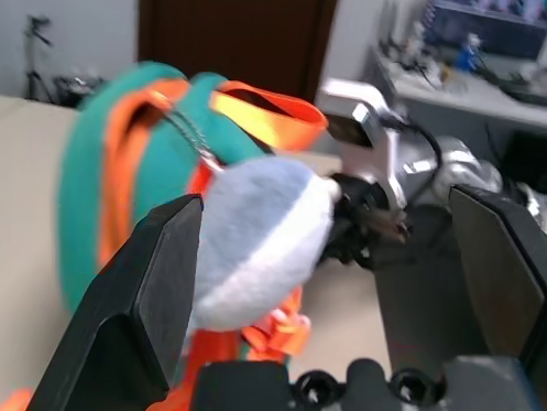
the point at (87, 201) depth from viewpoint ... 0.239 m.
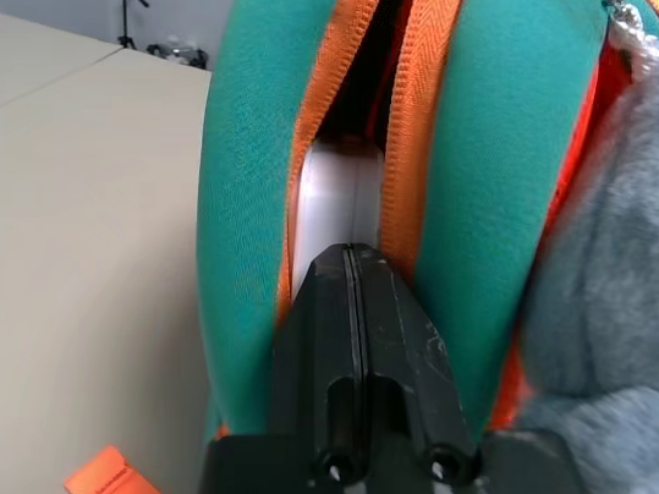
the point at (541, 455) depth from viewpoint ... 0.062 m.
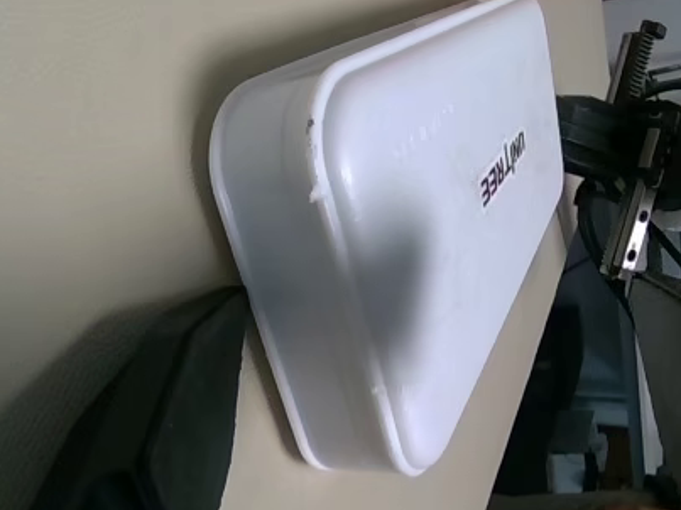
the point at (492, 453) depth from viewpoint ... 0.299 m.
